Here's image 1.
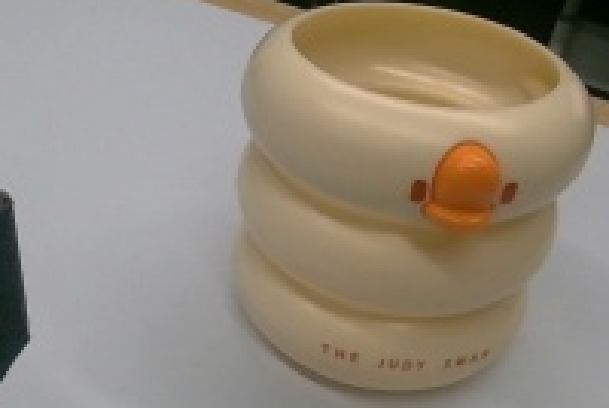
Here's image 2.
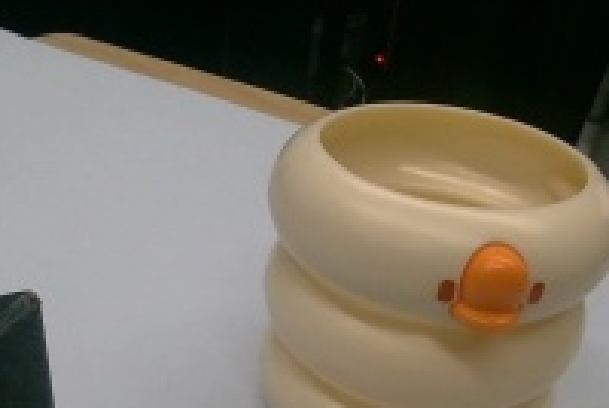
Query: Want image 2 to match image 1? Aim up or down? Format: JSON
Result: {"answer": "down"}
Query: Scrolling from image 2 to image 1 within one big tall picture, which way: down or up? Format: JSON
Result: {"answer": "down"}
